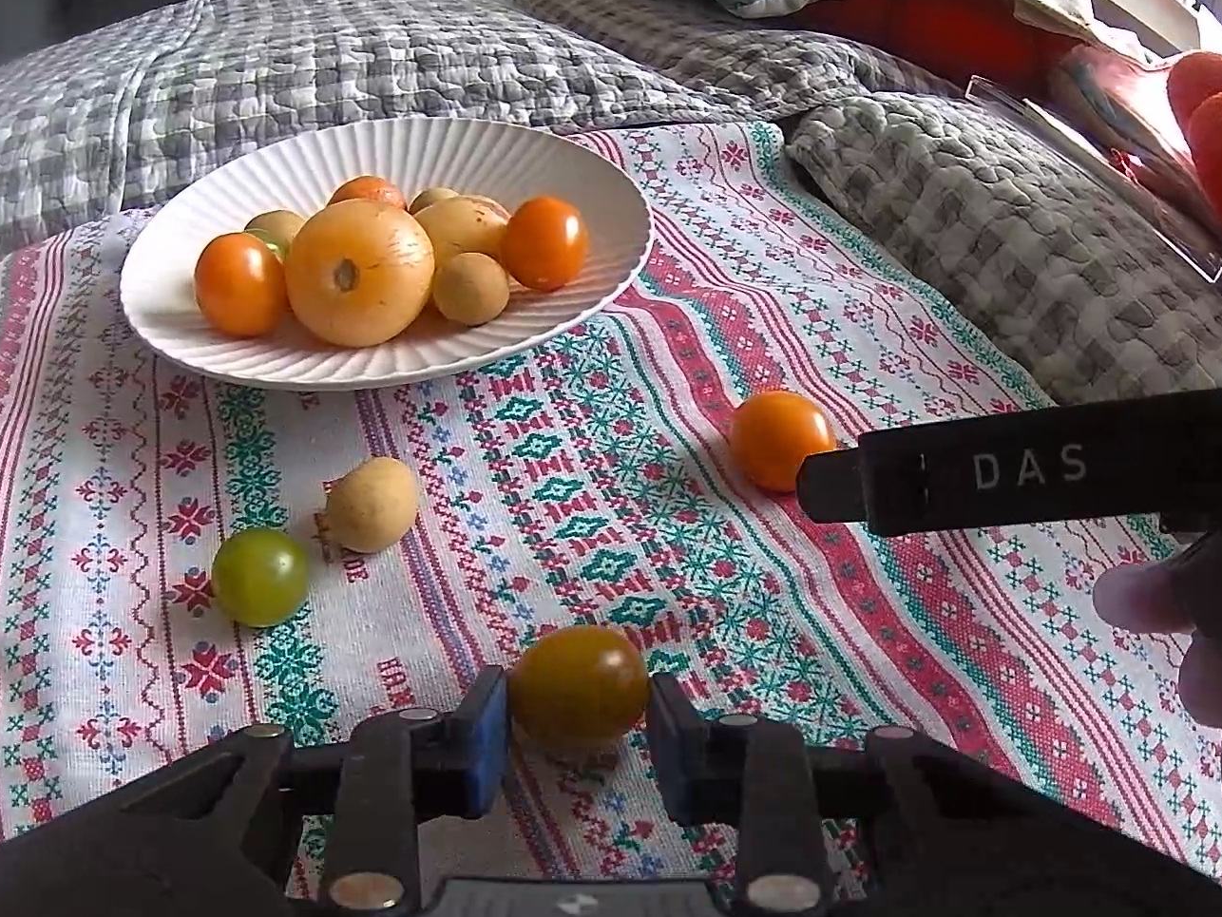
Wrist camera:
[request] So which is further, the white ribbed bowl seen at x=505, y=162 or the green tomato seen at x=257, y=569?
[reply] The white ribbed bowl is further away.
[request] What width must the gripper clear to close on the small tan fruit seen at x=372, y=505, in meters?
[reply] My estimate is 0.030 m.
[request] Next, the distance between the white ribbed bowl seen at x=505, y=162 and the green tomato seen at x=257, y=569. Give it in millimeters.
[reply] They're about 231 mm apart.
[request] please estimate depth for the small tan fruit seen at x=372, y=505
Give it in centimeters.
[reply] Estimated at 18.9 cm.
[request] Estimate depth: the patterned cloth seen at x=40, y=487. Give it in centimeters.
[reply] The patterned cloth seen at x=40, y=487 sits about 19.2 cm away.
